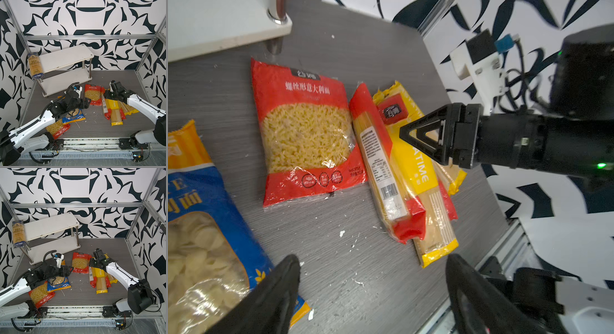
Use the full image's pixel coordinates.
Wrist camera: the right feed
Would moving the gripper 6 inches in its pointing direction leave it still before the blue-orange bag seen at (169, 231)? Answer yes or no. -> No.
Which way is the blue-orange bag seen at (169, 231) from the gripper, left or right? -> Left.
